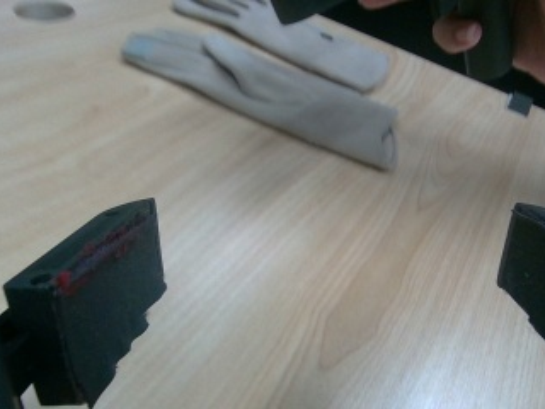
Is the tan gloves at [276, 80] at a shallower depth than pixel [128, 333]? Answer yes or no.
No.
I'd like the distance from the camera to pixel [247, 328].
Around 6.6 inches.
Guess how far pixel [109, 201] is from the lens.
It's 8.3 inches away.
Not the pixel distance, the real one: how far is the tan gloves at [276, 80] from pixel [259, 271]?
approx 7.5 inches
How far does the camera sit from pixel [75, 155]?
Roughly 9.2 inches.
